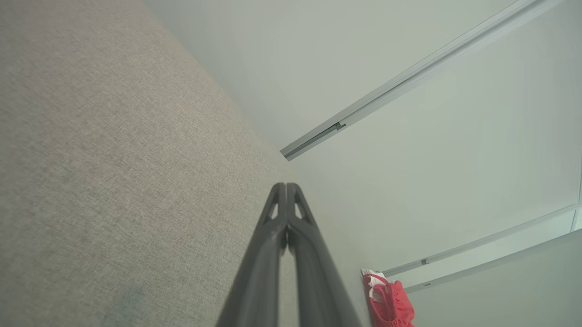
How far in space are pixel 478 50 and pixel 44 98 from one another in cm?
95.5

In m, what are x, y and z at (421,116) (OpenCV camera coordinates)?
(0.459, -0.201, 0.778)

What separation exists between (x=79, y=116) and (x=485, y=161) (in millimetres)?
1193

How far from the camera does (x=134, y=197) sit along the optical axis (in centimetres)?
17.3

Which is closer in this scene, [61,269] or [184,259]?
[61,269]

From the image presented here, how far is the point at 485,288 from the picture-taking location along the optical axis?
1.06 meters

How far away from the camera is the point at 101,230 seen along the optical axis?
0.476ft

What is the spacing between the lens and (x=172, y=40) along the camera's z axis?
350mm

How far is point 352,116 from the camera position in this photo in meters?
0.78

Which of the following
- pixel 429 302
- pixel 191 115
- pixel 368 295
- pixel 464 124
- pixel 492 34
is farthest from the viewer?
pixel 429 302

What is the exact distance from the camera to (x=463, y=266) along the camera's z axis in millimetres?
1069

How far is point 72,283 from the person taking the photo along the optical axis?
0.12 m

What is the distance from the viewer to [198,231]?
20.7 cm

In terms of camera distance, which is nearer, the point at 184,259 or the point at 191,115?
the point at 184,259

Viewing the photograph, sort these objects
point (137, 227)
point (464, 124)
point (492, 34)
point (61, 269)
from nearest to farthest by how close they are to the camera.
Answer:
point (61, 269) < point (137, 227) < point (492, 34) < point (464, 124)

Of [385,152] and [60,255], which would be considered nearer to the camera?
[60,255]

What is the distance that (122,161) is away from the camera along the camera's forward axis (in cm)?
17.8

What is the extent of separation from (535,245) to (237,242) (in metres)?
1.37

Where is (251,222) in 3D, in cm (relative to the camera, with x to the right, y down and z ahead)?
(-5.0, 6.2, 27.6)

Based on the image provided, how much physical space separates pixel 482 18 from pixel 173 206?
0.90 metres

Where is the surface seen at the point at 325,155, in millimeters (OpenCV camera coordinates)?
(133, -70, 866)

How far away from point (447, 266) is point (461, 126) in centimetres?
74.3

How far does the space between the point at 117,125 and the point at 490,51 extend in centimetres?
95.1
